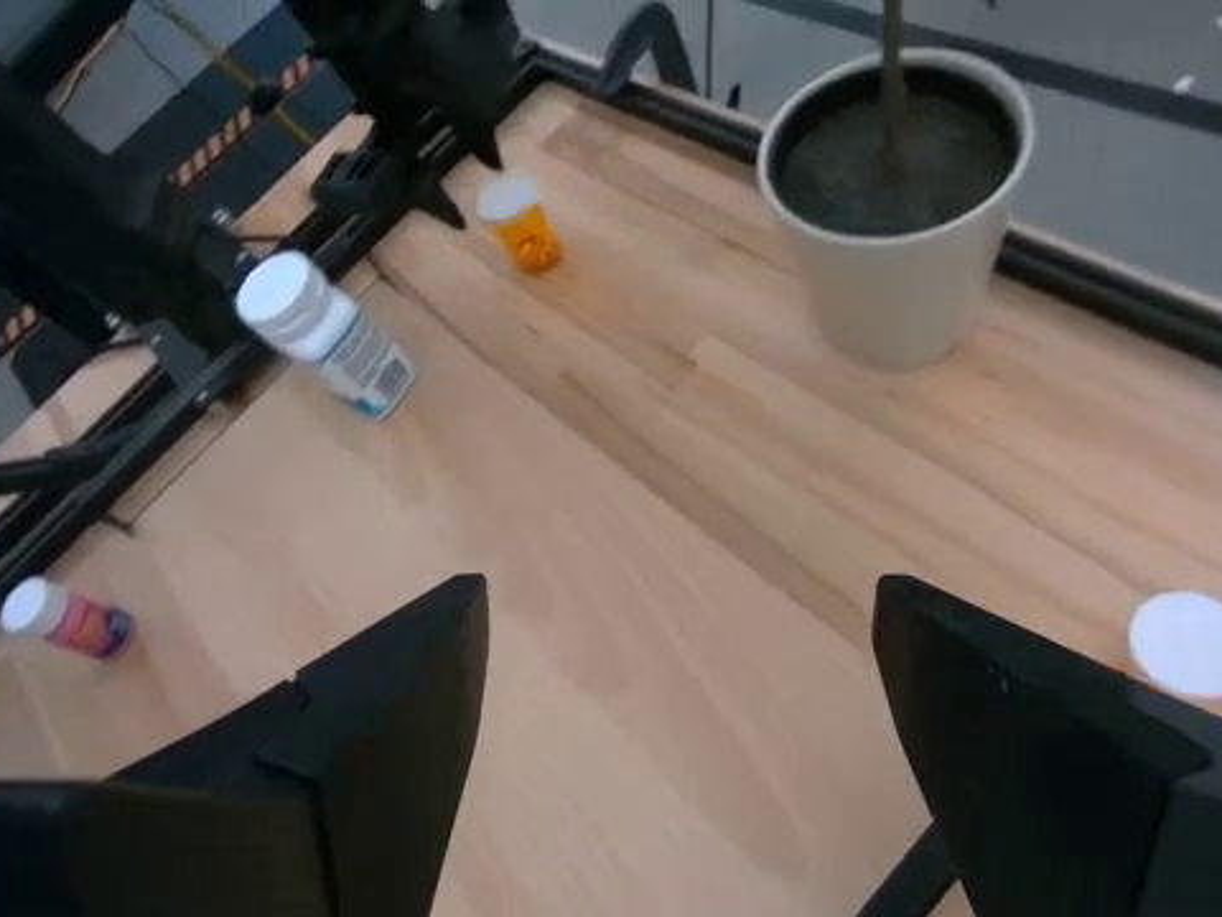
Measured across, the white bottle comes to 0.038 m.
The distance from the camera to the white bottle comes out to 0.371 m.
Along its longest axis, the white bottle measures 0.092 m.
